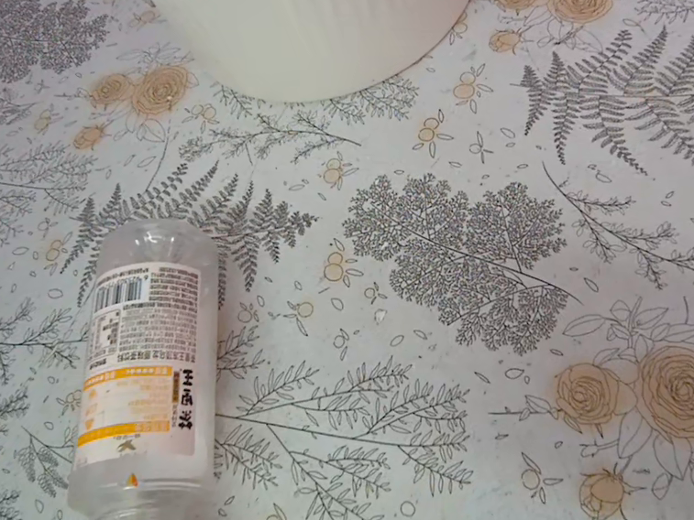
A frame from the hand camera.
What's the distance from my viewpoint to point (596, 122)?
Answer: It's roughly 33.3 cm from the lens.
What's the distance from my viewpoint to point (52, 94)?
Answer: It's roughly 46.6 cm from the lens.
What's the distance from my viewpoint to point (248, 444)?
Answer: It's roughly 31.2 cm from the lens.
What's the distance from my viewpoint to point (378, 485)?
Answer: It's roughly 28.7 cm from the lens.
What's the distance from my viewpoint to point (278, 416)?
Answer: It's roughly 31.4 cm from the lens.
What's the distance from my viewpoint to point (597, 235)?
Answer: It's roughly 30.6 cm from the lens.
